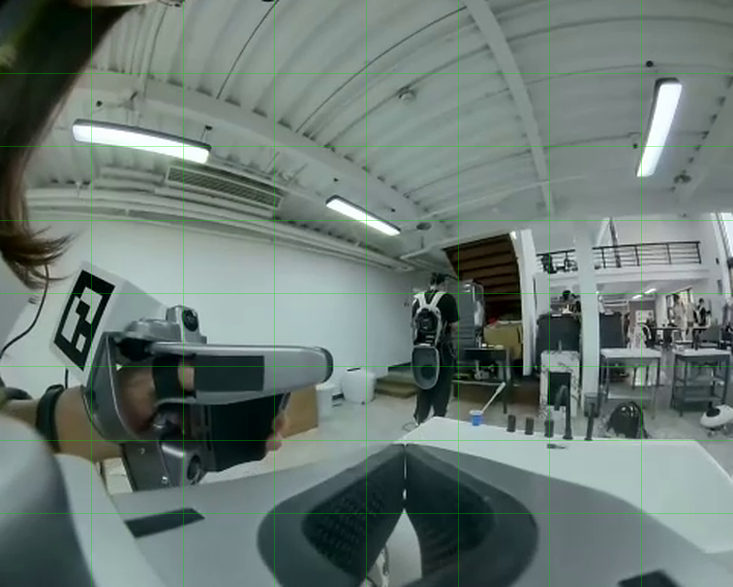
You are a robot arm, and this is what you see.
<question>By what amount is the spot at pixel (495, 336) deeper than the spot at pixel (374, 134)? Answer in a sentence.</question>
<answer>Depth-wise, the spot at pixel (495, 336) exceeds the spot at pixel (374, 134) by 1.01 m.</answer>
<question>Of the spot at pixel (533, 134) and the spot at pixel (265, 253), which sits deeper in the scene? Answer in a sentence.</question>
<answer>When the spot at pixel (533, 134) and the spot at pixel (265, 253) are compared by camera distance, the farther is the spot at pixel (265, 253).</answer>
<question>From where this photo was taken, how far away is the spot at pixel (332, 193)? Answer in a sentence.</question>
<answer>The spot at pixel (332, 193) is at a depth of 2.86 m.</answer>
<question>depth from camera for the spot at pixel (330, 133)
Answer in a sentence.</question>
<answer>The range from the camera to the spot at pixel (330, 133) is 1.92 m.</answer>
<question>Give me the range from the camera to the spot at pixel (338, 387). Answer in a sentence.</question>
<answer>The spot at pixel (338, 387) appears at a camera distance of 3.68 m.</answer>
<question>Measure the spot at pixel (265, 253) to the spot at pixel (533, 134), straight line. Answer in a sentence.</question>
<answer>The distance from the spot at pixel (265, 253) to the spot at pixel (533, 134) is 3.38 m.</answer>
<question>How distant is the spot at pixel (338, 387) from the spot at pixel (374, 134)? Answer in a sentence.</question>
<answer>distance from the spot at pixel (374, 134) to the spot at pixel (338, 387) is roughly 3.50 m</answer>
